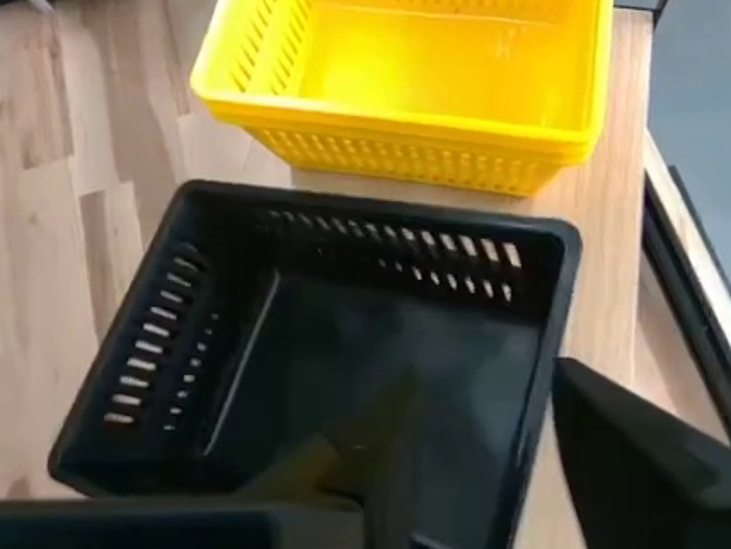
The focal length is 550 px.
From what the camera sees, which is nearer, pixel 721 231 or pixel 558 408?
pixel 558 408

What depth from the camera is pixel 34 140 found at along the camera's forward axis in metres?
0.504

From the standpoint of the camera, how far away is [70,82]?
519 millimetres

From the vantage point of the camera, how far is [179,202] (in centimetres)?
21.9

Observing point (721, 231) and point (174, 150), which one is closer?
point (174, 150)

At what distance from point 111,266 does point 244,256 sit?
0.810 feet

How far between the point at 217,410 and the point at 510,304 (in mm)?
136

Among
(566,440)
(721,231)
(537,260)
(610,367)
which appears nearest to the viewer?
(566,440)

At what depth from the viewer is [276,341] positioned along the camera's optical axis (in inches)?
10.16

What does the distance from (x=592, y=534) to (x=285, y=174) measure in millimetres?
236

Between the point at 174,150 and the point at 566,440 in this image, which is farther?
the point at 174,150

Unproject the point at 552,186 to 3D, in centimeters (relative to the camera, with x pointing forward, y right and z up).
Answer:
(26.1, 9.2, 4.3)

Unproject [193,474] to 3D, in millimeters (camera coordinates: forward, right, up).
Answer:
(222, -66, -78)

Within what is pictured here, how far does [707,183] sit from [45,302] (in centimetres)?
139.0

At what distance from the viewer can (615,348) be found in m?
0.231

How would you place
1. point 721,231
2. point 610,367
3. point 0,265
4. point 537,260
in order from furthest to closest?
point 721,231 > point 0,265 > point 610,367 > point 537,260

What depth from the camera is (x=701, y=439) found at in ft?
0.216

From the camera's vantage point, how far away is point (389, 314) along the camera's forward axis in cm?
25.2

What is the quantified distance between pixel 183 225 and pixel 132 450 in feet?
0.276

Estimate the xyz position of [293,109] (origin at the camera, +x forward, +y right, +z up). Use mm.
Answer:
(213, -26, 62)

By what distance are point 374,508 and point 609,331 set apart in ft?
0.670

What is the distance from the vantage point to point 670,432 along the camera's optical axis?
6.8 cm

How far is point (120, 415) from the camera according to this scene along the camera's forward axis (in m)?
0.205
